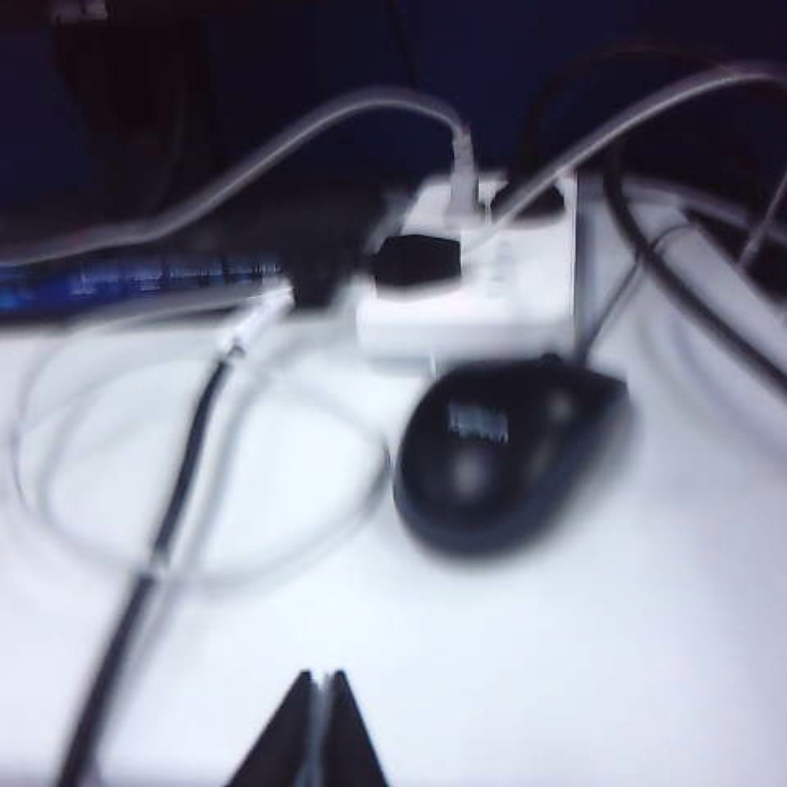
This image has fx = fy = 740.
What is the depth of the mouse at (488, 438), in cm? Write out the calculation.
Physical span ≈ 5.5 cm
Edge pixels: (425, 396), (568, 491)
Apparent span = √((568 − 425)² + (491 − 396)²) = 172 px
Distance from the camera = focal length × physical span ÷ apparent span = 740 × 5.5 ÷ 172 = 23.7 cm
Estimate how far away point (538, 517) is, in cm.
21.7
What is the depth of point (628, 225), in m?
0.24
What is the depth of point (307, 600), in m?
0.22
